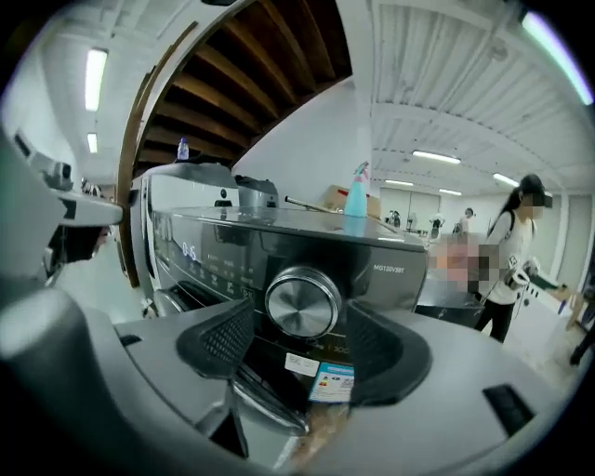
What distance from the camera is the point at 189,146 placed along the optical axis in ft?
3.76

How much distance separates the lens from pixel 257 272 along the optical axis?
5.34 inches

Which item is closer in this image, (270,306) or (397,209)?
(270,306)

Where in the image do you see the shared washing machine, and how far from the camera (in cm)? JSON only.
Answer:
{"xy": [204, 256], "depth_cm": 16.6}

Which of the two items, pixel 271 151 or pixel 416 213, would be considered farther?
pixel 416 213

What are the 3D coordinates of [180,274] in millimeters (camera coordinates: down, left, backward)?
(72, 208, -203)

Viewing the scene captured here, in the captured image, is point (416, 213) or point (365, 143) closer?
point (365, 143)

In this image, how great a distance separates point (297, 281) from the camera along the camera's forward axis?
10.5cm

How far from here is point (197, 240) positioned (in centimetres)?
16.7

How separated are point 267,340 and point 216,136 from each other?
1882 mm

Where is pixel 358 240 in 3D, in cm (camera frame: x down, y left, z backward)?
(0.5, -4.8, -10.8)

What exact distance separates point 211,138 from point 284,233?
6.231 feet

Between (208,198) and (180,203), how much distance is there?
5.40 inches

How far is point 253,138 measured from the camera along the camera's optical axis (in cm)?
160.7

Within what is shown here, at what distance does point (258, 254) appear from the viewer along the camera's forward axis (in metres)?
0.13

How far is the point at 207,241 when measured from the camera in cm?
16.0

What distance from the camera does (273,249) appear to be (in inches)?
5.03

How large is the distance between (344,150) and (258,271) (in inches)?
69.73
